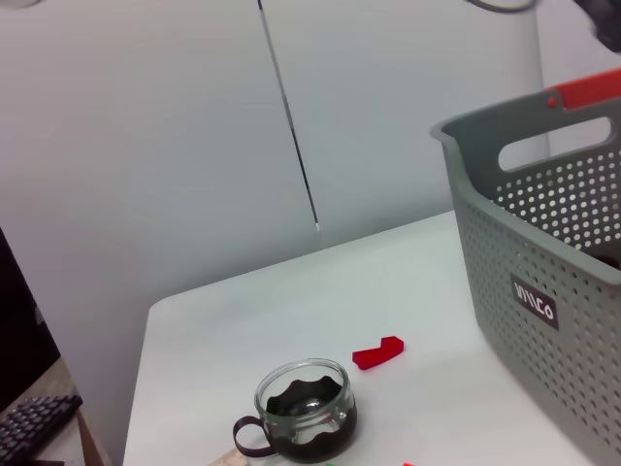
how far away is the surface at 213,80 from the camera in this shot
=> 75.1 centimetres
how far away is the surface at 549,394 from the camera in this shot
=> 40.3 centimetres
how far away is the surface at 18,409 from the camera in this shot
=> 94.9 centimetres
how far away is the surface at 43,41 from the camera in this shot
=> 69.9 centimetres
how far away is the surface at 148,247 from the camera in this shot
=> 80.1 centimetres
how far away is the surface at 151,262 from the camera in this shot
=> 80.9 centimetres
